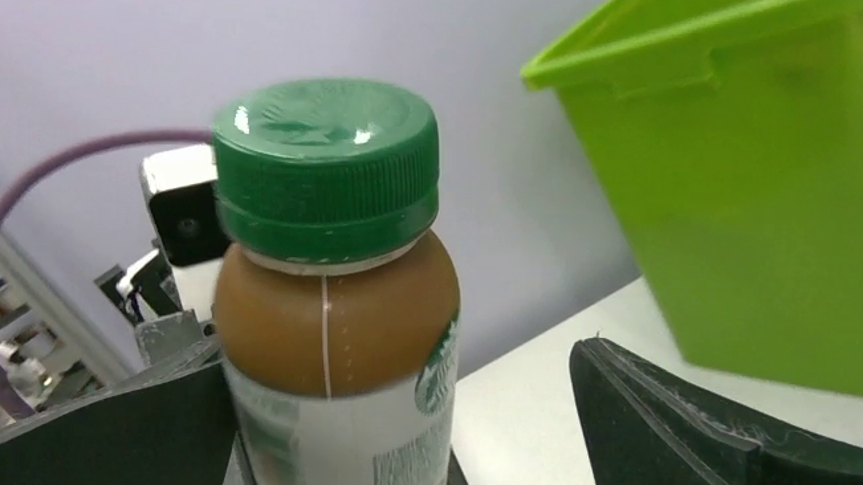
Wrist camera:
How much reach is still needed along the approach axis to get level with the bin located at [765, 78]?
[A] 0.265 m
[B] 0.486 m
[A] 0.265 m
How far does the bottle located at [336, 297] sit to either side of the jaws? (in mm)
left: 12 mm
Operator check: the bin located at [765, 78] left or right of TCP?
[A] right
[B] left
[A] right
